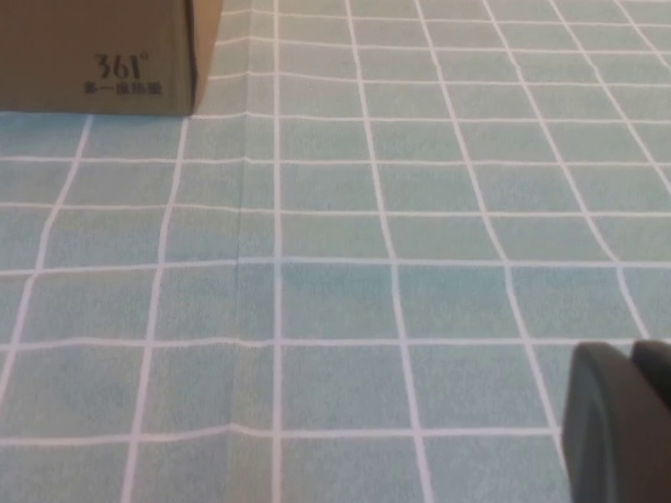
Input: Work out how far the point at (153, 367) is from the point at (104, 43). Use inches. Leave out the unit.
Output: 7.3
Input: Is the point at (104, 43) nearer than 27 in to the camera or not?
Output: yes
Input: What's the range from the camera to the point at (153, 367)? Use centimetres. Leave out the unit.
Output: 28.0
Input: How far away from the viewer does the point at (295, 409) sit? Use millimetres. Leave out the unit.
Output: 269
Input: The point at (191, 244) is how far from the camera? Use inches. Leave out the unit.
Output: 13.2
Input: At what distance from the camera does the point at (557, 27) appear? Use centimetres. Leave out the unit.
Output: 53.0
